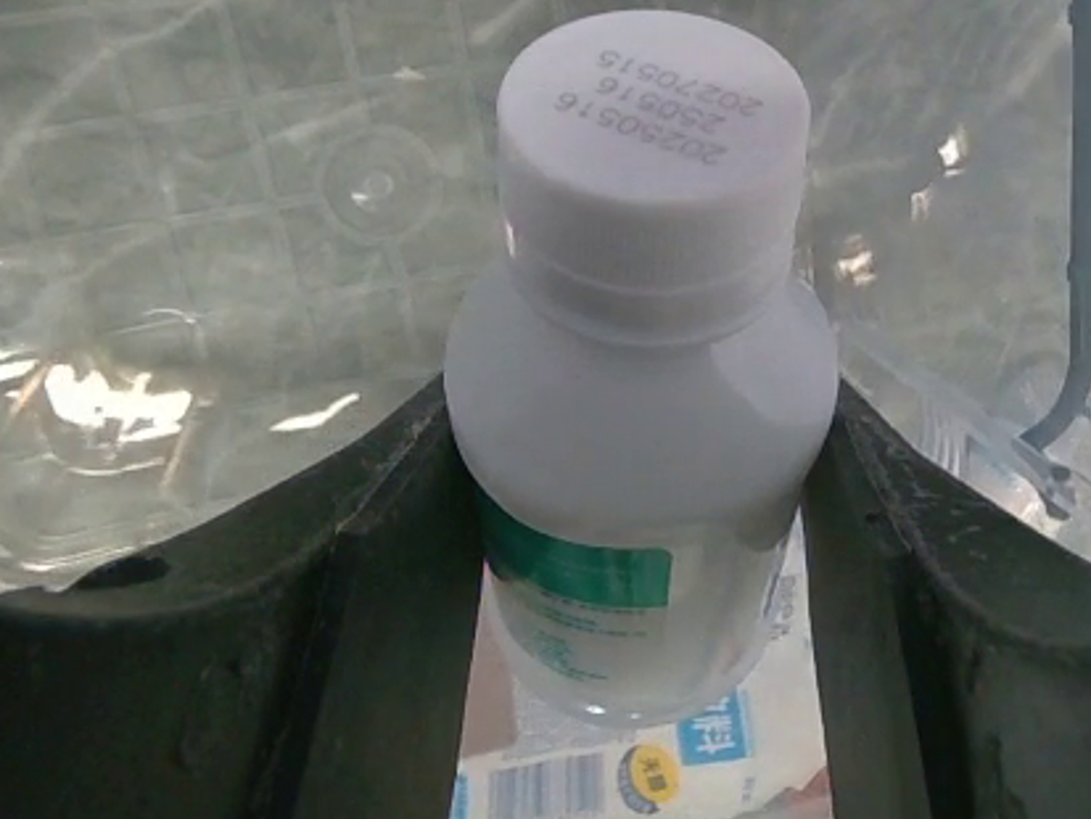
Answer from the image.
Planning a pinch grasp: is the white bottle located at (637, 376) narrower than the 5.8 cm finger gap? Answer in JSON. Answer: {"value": true}
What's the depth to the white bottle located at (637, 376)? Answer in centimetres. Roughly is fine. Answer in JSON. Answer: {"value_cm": 10}
